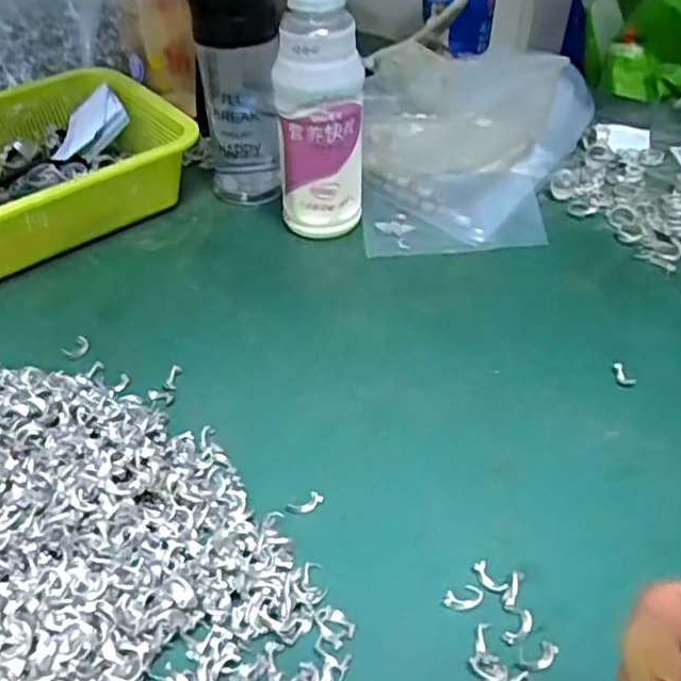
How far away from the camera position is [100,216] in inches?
22.92

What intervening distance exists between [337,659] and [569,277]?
1.161 feet

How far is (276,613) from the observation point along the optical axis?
1.111ft

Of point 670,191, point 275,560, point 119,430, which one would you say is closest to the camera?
point 275,560

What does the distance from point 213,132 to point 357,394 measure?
11.37 inches

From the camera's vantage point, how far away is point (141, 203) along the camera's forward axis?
590mm

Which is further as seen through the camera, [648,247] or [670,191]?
[670,191]

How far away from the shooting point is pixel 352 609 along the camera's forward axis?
1.143 ft

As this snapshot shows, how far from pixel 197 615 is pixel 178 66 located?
1.923 feet

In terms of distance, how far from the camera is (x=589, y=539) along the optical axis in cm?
37.7

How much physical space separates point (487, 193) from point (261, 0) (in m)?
0.242

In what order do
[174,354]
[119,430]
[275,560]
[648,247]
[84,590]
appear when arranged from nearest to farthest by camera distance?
[84,590], [275,560], [119,430], [174,354], [648,247]

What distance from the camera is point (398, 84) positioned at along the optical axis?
2.507 feet

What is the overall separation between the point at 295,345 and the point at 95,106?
12.72 inches

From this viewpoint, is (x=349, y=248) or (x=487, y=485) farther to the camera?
(x=349, y=248)

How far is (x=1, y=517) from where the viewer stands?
354 millimetres

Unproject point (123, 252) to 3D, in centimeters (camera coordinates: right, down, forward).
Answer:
(-18.1, -7.4, 57.4)

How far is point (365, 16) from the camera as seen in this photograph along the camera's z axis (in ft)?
8.655

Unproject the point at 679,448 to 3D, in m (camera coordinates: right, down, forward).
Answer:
(0.207, 0.066, 0.425)

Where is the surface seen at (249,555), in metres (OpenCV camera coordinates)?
(-0.048, 0.113, 0.358)

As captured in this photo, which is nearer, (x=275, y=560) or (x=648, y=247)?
(x=275, y=560)

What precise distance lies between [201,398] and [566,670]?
26.5 cm

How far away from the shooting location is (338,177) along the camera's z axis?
21.93 inches
